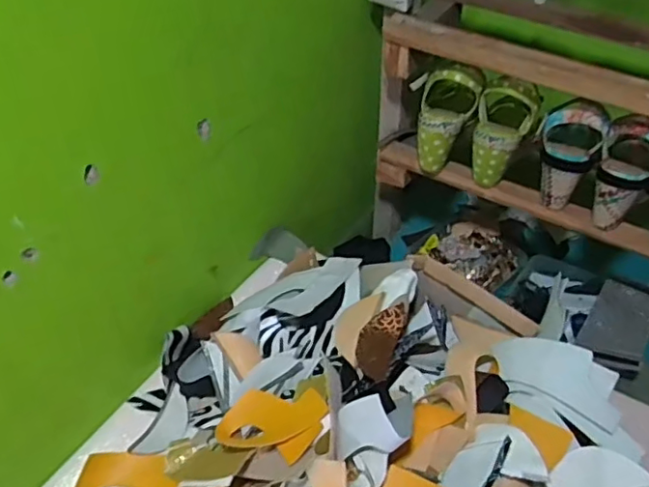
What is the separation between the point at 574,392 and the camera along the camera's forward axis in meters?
0.59

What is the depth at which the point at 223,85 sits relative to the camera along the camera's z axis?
0.69 m

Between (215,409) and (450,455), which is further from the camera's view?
(215,409)

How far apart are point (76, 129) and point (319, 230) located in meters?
0.54

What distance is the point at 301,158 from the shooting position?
0.91 meters

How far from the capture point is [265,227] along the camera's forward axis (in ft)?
2.92

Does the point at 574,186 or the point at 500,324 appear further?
the point at 574,186

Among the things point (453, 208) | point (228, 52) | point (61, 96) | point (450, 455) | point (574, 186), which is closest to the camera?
point (61, 96)

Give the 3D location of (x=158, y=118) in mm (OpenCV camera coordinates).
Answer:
(-167, -126, 631)

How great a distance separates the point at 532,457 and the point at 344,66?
2.025 feet

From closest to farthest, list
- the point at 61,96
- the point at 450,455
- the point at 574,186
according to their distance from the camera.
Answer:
the point at 61,96 < the point at 450,455 < the point at 574,186

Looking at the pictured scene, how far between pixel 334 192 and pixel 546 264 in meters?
0.39

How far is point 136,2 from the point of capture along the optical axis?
559 mm

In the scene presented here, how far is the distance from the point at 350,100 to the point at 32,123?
553mm

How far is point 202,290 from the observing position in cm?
81.4

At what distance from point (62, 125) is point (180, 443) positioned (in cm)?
36.3

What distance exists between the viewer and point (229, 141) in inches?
29.30

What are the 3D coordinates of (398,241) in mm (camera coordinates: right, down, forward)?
(143, -3, 1152)

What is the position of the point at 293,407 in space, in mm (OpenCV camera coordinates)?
(-33, 178, 649)

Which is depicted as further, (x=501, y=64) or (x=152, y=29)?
(x=501, y=64)

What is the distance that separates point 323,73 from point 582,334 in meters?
0.55

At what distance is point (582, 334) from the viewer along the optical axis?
906 millimetres

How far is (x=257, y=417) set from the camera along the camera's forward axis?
25.99 inches
